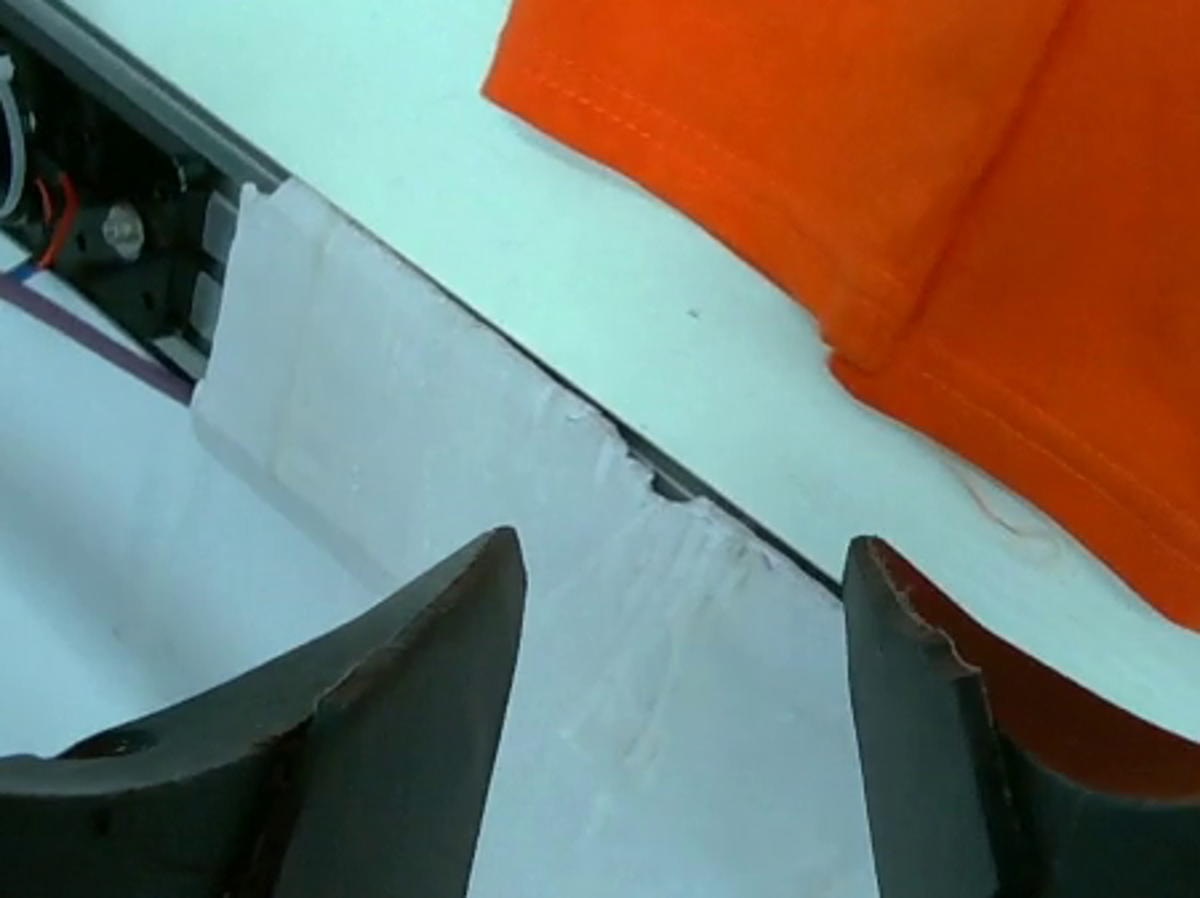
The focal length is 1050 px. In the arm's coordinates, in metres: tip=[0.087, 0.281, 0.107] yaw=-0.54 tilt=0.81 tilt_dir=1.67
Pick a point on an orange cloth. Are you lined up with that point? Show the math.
Orange cloth: pixel (1142, 123)
Going straight down, the gripper lands at: (929, 430)
Offset right in the picture ≈ 0.040 m
Offset up in the picture ≈ 0.062 m
Picture right, in the arm's axes = (cos(yaw), sin(yaw)) = (cos(-0.54), sin(-0.54)) = (0.858, -0.514)
Picture up, in the arm's axes = (-sin(yaw), cos(yaw)) = (0.514, 0.858)
Move = offset right × picture right + offset up × picture up = 0.040 × (0.858, -0.514) + 0.062 × (0.514, 0.858) = (0.066, 0.033) m
New position = tip + move = (0.087, 0.281) + (0.066, 0.033) = (0.153, 0.314) m
Length of the move = √(0.066² + 0.033²) = 0.074 m
Lined up (within 0.02 m)? 0.074 ≥ 0.02, so no
